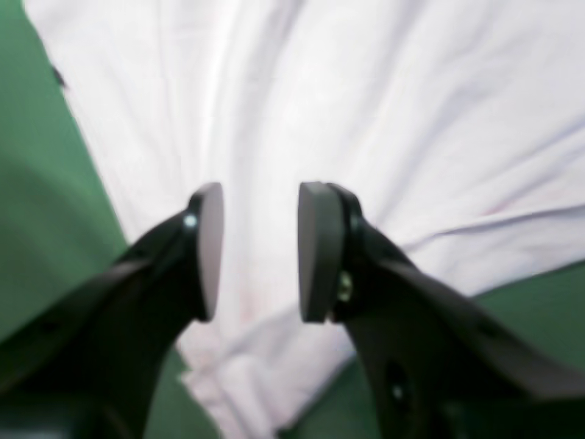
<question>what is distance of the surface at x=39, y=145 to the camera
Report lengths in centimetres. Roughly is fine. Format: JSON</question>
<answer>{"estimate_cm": 27}</answer>
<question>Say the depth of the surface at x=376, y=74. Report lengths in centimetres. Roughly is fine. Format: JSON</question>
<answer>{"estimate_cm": 25}</answer>
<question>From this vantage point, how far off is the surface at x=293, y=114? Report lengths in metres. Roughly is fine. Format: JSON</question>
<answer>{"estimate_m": 0.25}</answer>
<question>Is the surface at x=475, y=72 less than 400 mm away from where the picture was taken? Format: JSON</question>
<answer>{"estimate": true}</answer>
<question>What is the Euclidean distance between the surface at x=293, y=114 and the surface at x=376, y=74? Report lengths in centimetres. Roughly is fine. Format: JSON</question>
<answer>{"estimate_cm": 7}</answer>
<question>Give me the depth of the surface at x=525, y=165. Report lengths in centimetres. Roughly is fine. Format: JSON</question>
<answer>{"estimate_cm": 23}</answer>
